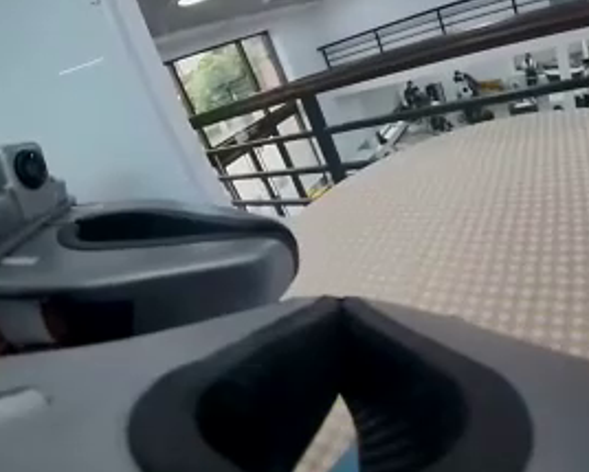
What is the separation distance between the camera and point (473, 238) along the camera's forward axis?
0.484 m

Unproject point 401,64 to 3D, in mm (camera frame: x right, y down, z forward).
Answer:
(357, -566, 971)

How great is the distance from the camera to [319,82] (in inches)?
47.58

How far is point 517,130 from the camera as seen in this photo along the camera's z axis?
2.160 feet

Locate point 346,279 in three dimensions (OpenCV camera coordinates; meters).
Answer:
(0.082, 0.073, 0.548)

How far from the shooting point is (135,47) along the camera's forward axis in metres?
1.495

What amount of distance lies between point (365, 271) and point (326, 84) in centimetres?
91.7

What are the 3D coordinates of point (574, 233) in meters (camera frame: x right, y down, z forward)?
(0.391, 0.022, 0.384)

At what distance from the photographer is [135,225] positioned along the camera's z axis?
0.503ft

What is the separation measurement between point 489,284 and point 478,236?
0.340ft

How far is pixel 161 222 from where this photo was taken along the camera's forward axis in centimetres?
15.1

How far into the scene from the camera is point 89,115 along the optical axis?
1464 millimetres

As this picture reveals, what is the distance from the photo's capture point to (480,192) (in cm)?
56.1

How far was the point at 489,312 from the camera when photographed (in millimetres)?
378

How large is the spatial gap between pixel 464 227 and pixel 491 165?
201 mm

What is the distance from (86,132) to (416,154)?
1531 millimetres
